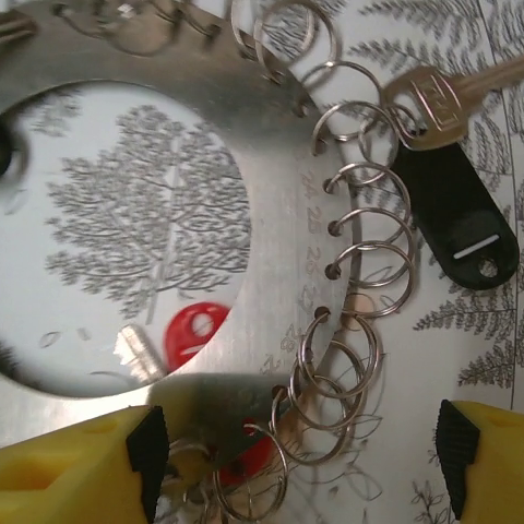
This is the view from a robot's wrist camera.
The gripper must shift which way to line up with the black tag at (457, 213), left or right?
right

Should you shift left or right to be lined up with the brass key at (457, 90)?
right

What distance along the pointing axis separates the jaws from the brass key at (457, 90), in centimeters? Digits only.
6.2

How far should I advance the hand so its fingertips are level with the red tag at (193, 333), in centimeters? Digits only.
2.9

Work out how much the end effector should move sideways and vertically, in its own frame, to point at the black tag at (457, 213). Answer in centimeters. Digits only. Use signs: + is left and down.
(-4.4, -3.4)

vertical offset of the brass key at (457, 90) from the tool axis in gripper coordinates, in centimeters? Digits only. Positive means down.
-6.5

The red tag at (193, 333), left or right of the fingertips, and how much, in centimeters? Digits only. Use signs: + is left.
+2.9

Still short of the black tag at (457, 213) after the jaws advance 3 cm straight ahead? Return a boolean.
true

